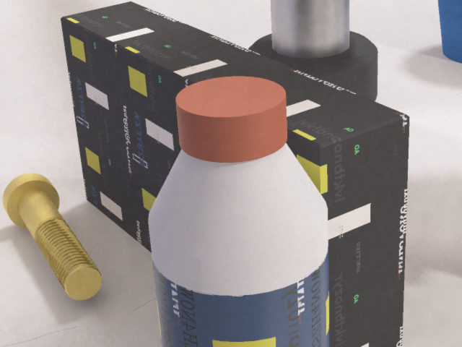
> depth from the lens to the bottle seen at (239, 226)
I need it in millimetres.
About 241 mm
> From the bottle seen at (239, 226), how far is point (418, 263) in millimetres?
About 164 mm
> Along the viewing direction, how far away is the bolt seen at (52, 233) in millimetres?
About 385 mm
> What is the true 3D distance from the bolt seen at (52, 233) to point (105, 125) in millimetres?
About 54 mm
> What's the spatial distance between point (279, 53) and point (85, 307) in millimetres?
About 219 mm
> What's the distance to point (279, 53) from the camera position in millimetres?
About 527 mm
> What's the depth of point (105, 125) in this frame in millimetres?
About 403 mm
